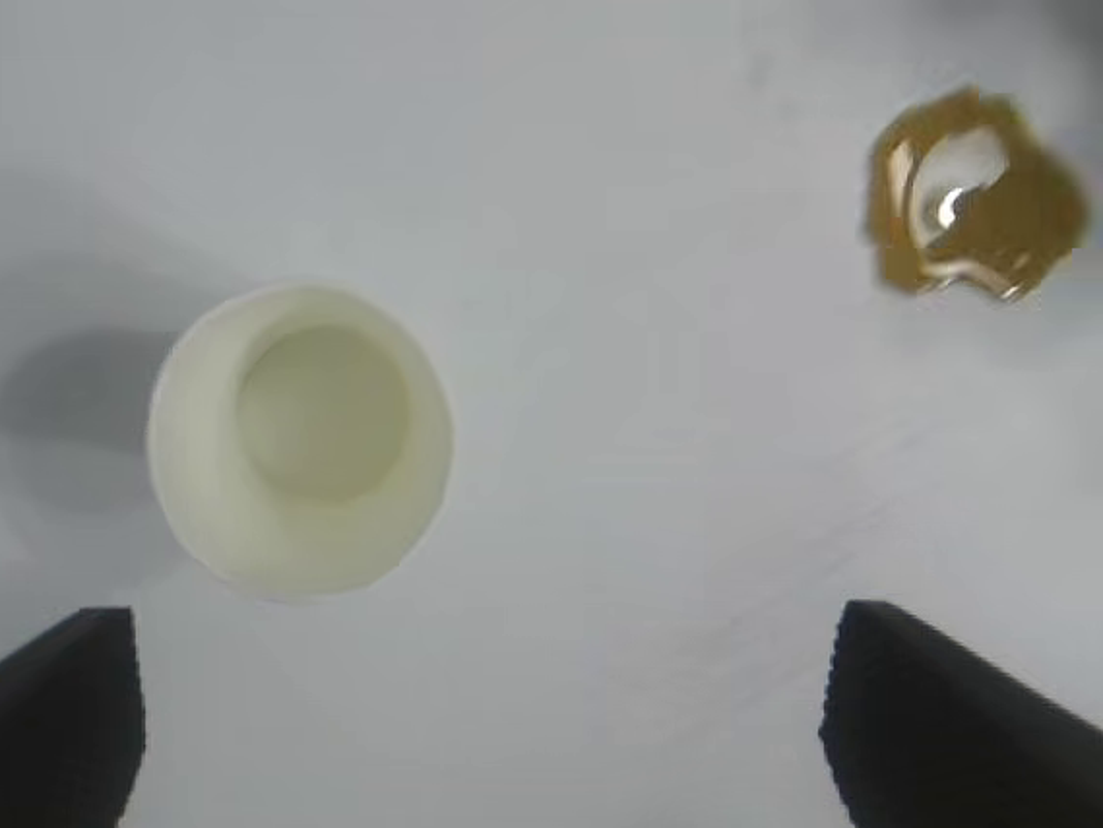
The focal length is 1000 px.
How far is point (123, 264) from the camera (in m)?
0.313
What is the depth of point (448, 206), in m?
0.324
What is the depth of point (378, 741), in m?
0.337
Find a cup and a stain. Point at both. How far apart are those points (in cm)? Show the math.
Cup: at (299, 425), depth: about 31.7 cm
Stain: at (976, 204), depth: about 34.7 cm
Offset in the image plane: about 24.1 cm
Depth offset = 34.7 - 31.7 = 3.0 cm
Distance = sqrt(offset in the image plane^2 + depth offset^2) = sqrt(24.1^2 + 3.0^2) = 24.3 cm
